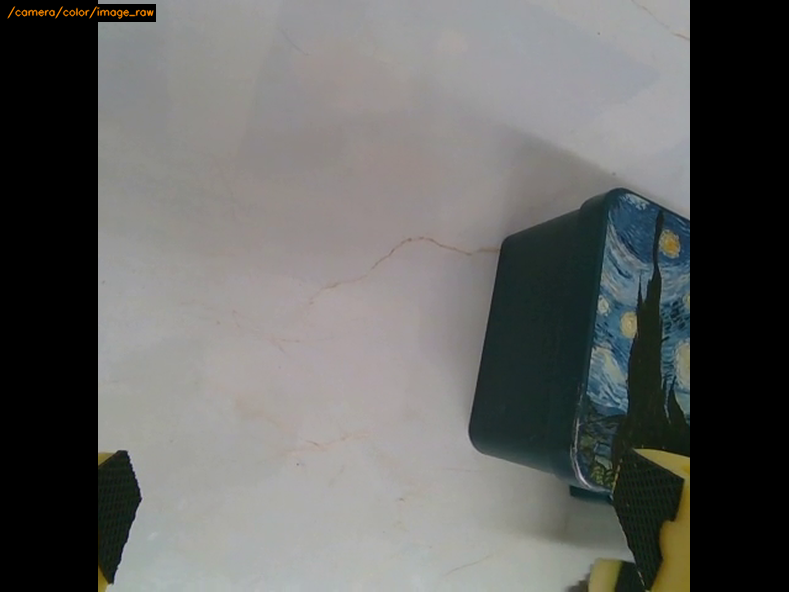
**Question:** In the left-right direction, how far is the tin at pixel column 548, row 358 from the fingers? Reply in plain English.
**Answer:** I'd say 78 millimetres right.

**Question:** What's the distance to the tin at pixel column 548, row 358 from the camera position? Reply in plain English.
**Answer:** It's about 209 millimetres away.

